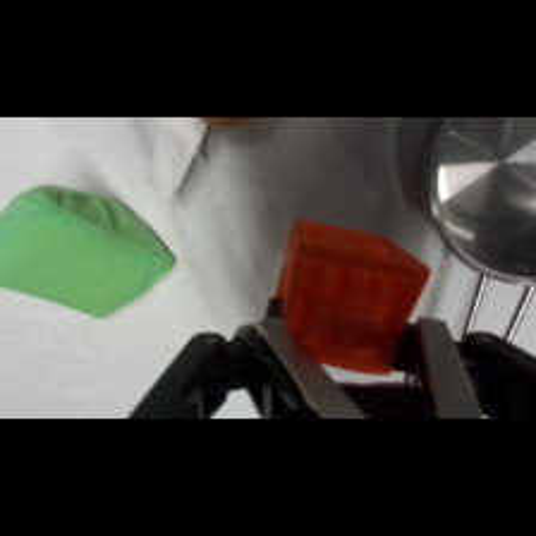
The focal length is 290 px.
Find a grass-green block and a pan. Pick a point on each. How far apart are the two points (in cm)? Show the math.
Grass-green block: at (77, 252), depth ≈ 18.4 cm
Pan: at (484, 192), depth ≈ 19.7 cm
Gap across the image ≈ 27.1 cm
Depth gap = 19.7 − 18.4 = 1.3 cm
Distance = √(gap across the image² + depth gap²) = √(27.1² + 1.3²) = 27.1 cm
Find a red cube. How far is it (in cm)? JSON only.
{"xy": [348, 288], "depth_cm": 12.0}
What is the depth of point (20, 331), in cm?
26.3
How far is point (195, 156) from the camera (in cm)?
20.2
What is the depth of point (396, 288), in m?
0.118
